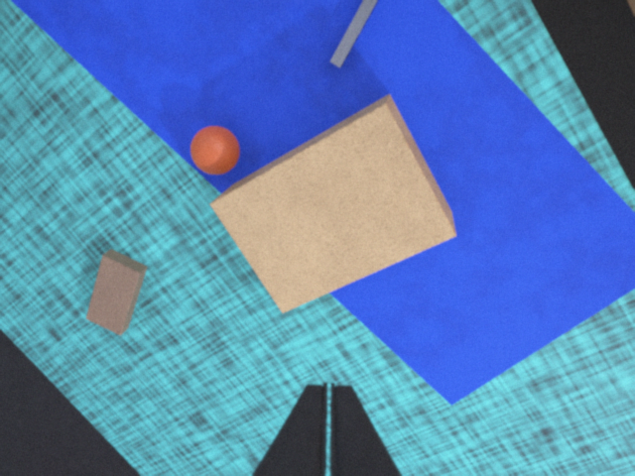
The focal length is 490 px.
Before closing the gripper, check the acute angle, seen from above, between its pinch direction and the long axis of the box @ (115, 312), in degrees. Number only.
67
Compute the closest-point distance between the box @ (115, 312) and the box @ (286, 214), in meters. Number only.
0.13
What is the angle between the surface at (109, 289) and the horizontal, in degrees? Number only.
0
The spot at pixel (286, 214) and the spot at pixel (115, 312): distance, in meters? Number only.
0.23
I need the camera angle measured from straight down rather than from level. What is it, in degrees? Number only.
25
